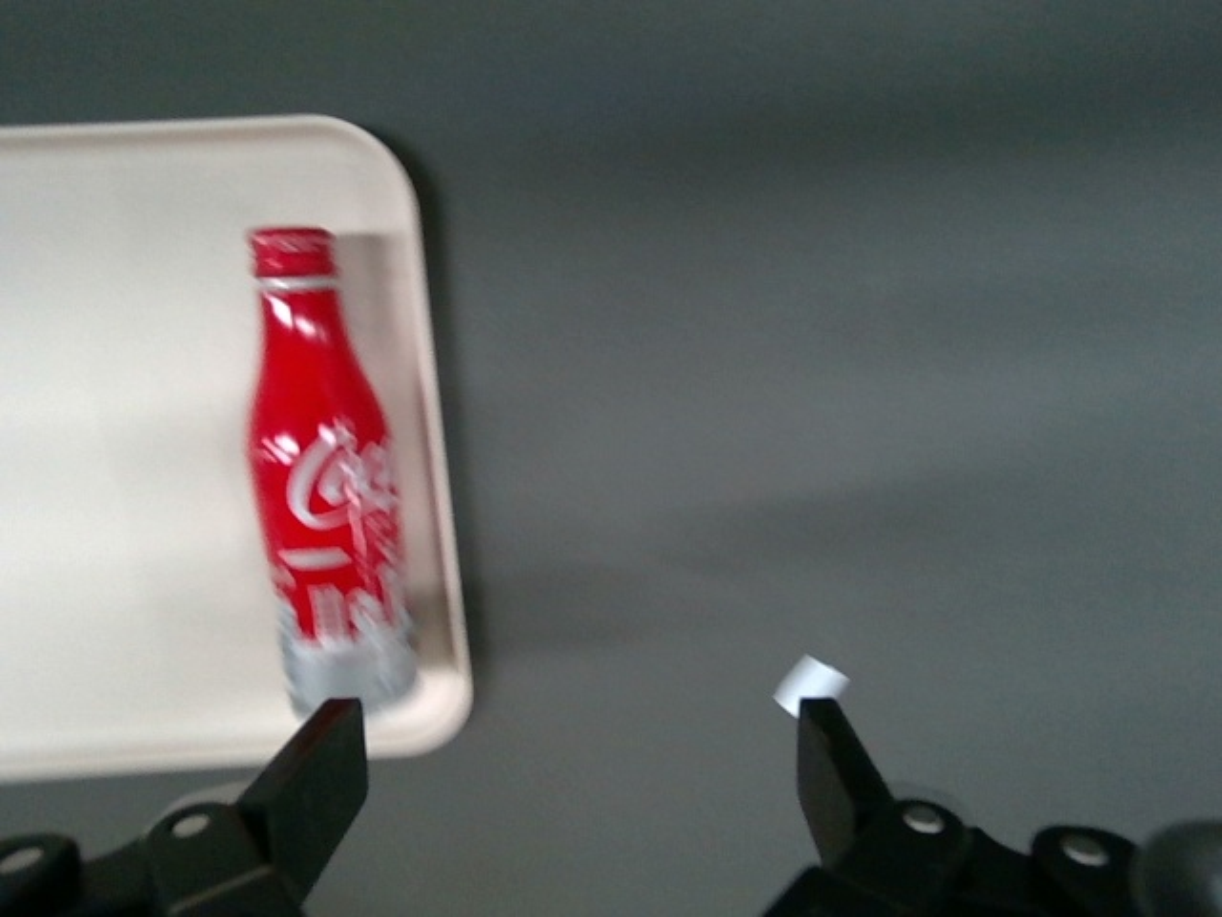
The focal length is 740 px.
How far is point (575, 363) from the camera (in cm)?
30.5
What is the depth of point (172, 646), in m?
0.325
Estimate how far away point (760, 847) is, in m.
0.366
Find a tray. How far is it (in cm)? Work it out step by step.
Location: (138, 610)
Opposite edges: (209, 120), (237, 765)
Size in the image = √((237 - 209)² + (765 - 120)²) = 646 px
Actual size ≈ 27.7 cm
Distance = focal length × actual size / size in the image = 740 × 27.7 / 646 = 31.7 cm
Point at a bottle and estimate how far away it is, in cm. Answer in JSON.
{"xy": [319, 449], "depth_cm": 25.6}
